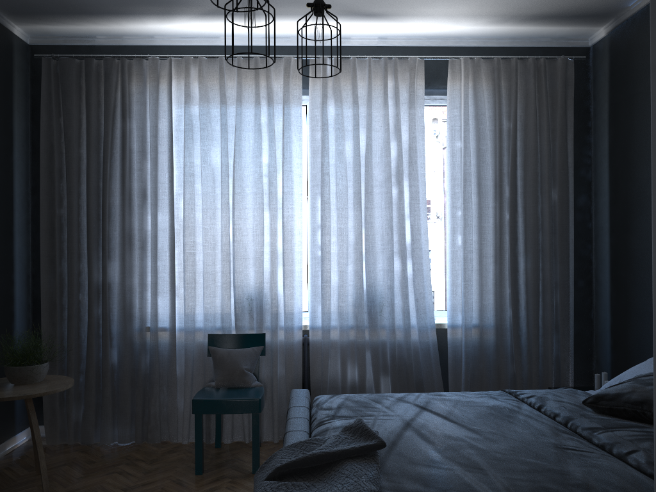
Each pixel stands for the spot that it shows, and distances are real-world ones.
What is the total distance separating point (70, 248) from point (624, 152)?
397 centimetres

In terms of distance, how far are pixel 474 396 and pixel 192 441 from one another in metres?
2.16

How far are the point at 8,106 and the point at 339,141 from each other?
2330 millimetres

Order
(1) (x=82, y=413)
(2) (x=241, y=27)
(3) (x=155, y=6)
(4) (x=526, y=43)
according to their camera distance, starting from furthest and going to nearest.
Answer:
(4) (x=526, y=43) > (1) (x=82, y=413) > (3) (x=155, y=6) > (2) (x=241, y=27)

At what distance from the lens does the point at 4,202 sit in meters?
3.91

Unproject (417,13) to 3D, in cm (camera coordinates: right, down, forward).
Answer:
(61, -166, 390)

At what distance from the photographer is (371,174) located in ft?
13.4

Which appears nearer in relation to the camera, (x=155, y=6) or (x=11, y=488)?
(x=11, y=488)

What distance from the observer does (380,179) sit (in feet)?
13.6

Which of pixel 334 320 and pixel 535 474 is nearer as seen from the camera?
pixel 535 474

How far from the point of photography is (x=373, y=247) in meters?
4.09

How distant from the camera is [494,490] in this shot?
1.76m

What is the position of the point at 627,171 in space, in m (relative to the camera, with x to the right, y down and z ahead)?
(2.07, -0.58, 3.93)

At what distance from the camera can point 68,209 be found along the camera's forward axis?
4.05m

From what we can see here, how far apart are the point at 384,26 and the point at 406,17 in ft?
0.67

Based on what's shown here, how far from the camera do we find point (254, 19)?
2466 mm

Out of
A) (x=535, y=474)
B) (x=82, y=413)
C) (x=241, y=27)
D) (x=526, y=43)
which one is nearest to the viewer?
(x=535, y=474)

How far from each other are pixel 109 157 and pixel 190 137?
0.61 metres

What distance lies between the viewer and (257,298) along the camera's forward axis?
4.06 metres

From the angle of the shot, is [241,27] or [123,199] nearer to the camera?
[241,27]

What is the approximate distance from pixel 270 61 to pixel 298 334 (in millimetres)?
1978

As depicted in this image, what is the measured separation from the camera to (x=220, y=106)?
160 inches

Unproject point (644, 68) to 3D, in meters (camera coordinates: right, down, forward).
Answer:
(2.07, -1.22, 3.72)
